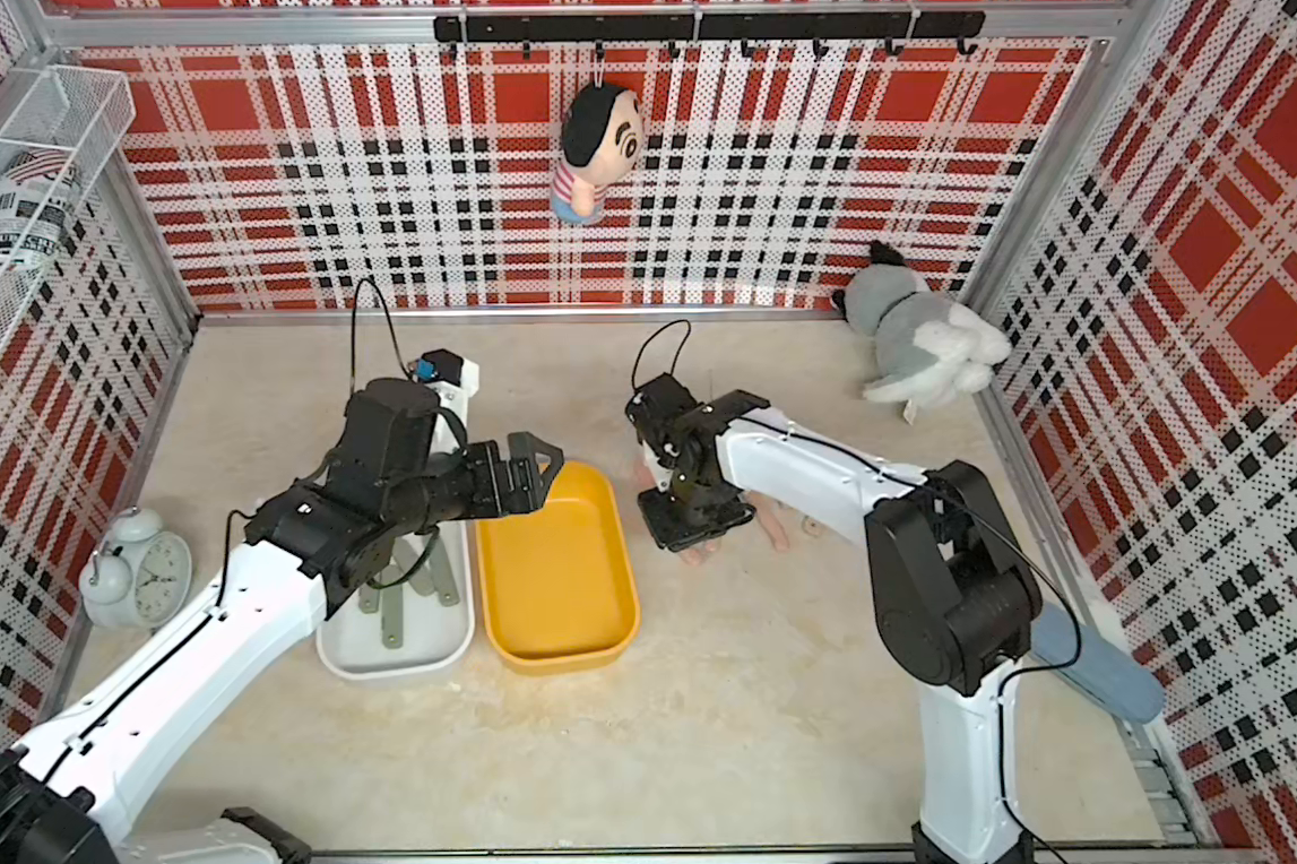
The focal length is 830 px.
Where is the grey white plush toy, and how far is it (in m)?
(932, 350), 1.041 m
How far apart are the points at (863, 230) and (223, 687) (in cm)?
103.0
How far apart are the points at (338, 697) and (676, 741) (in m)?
0.359
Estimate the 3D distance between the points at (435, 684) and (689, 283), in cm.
70.2
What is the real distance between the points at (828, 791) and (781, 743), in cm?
6.1
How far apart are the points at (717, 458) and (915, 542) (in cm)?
20.6
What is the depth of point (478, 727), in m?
0.861
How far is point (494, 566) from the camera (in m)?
0.970
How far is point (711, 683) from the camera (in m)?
0.891
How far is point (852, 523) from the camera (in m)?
0.592
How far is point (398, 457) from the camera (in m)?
0.604
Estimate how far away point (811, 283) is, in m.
1.255
